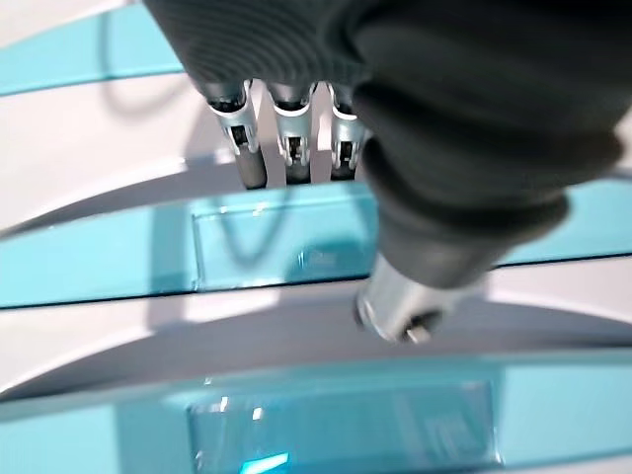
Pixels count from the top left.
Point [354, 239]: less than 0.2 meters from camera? Yes.
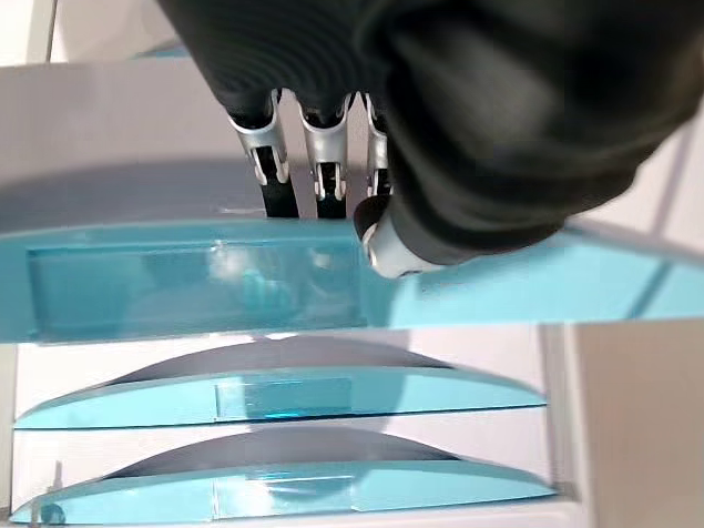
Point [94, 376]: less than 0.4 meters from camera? Yes.
